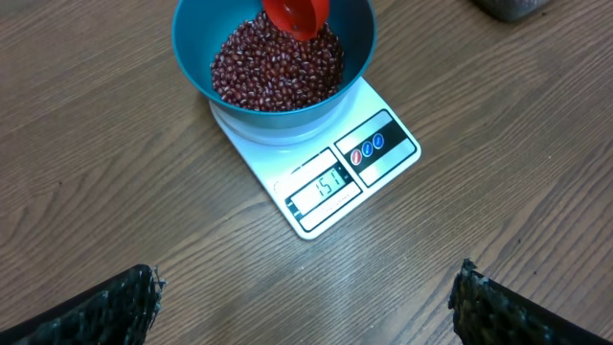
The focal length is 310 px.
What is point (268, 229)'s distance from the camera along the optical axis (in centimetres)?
30.2

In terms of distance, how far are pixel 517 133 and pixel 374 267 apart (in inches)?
8.64

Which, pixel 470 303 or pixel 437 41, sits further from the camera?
pixel 437 41

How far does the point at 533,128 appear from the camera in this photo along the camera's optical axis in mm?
341

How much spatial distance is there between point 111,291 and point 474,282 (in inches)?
3.74

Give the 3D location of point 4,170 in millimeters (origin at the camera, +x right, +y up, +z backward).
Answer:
(-313, 4, -317)

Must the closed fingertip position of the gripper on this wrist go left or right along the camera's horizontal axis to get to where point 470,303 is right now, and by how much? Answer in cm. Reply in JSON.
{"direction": "right", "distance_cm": 4.7}

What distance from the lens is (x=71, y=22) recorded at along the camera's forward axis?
378 mm

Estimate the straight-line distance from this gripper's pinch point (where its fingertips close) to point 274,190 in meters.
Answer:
0.203

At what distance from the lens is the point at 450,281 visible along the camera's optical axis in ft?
0.953

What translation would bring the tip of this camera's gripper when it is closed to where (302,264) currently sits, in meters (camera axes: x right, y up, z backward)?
(-0.005, -0.051, -0.197)

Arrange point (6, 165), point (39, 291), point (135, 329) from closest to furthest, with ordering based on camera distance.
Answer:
point (135, 329) → point (39, 291) → point (6, 165)

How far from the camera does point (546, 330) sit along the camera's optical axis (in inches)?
2.40

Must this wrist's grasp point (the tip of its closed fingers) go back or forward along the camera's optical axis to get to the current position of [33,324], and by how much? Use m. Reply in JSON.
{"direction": "back", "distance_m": 0.035}

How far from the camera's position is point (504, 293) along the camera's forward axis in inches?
2.95

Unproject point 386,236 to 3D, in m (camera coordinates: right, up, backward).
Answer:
(0.076, -0.061, -0.302)

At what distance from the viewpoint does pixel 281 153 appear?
0.995 ft

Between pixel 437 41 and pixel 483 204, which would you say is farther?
pixel 437 41

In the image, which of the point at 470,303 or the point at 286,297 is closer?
the point at 470,303

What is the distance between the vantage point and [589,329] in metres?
0.280

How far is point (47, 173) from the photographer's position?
31.6cm

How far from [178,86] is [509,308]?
0.364 metres

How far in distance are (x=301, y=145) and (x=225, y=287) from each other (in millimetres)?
150

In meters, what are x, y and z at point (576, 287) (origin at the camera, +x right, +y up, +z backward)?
(0.253, -0.108, -0.291)

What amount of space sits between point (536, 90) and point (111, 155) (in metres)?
0.479

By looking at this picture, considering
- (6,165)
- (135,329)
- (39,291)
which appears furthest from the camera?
(6,165)

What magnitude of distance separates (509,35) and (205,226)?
1.378 feet
